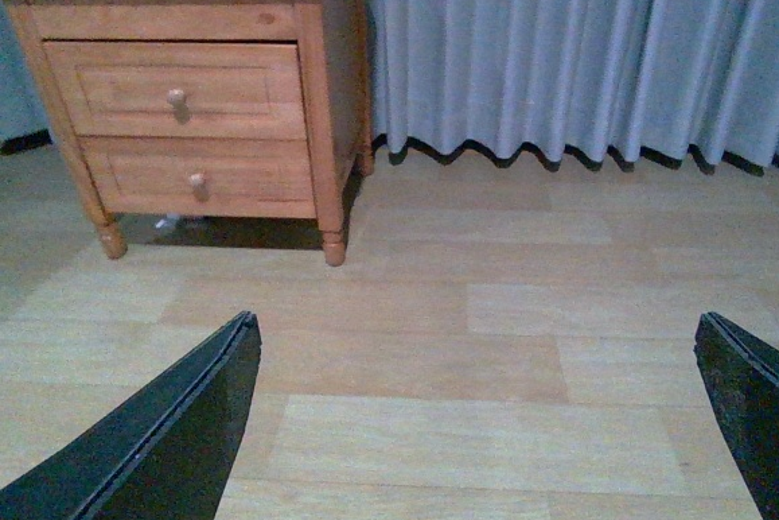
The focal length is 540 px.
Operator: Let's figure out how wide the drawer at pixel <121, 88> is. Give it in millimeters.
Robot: About 134 millimeters, judging by the image.
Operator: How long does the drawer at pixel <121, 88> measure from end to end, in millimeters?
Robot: Maybe 356 millimeters.
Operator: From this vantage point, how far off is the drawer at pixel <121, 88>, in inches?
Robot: It's roughly 31 inches from the lens.
